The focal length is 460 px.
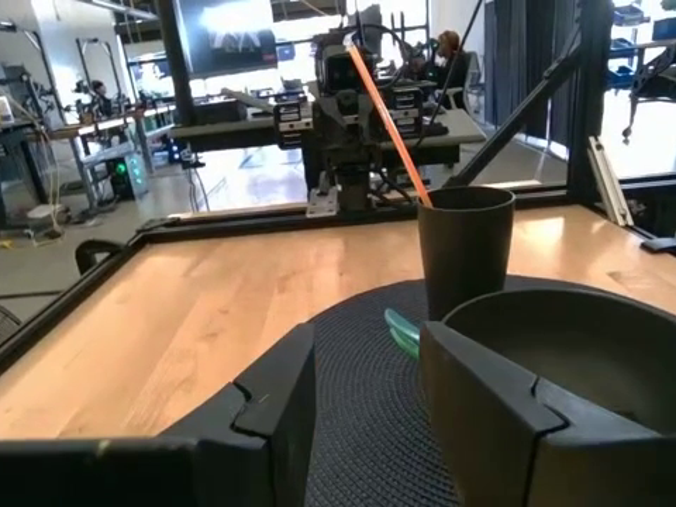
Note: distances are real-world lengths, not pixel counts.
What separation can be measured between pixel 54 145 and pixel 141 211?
128.9 cm

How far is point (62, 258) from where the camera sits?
347.6 cm

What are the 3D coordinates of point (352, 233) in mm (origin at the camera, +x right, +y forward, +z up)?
(23, 724, 32)

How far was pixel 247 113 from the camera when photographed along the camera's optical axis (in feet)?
4.006

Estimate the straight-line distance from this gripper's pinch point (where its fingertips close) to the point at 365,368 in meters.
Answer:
0.291

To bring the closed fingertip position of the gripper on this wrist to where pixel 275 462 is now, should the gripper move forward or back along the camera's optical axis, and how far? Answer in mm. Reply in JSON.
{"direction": "back", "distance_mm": 48}

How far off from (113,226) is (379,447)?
439.1cm

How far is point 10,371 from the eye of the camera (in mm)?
439

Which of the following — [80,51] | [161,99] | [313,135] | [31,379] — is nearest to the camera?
[31,379]

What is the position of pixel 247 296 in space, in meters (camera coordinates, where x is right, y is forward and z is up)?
(-0.110, 0.546, -0.052)

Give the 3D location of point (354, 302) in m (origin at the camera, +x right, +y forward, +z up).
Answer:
(0.017, 0.502, -0.053)

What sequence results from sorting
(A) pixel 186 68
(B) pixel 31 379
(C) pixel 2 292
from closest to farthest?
(B) pixel 31 379 < (A) pixel 186 68 < (C) pixel 2 292

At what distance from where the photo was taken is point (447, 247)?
14.03 inches

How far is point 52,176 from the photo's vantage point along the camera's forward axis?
4606 millimetres

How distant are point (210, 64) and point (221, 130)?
186mm

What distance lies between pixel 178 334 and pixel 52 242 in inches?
163.12

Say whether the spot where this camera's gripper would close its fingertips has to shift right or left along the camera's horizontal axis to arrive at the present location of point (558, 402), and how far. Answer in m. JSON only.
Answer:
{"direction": "right", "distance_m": 0.026}

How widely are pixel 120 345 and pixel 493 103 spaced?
572.0 cm

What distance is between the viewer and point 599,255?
55.8cm

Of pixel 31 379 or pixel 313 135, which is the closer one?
pixel 31 379

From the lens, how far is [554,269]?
0.533m

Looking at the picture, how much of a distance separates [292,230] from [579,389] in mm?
528

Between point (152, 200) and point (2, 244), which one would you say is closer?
point (2, 244)

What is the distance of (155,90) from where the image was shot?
512.3cm

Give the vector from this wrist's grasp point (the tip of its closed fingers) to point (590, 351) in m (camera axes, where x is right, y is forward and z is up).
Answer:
(0.168, 0.209, -0.047)

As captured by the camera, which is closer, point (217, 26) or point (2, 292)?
point (217, 26)

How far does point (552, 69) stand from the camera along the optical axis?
0.680 meters
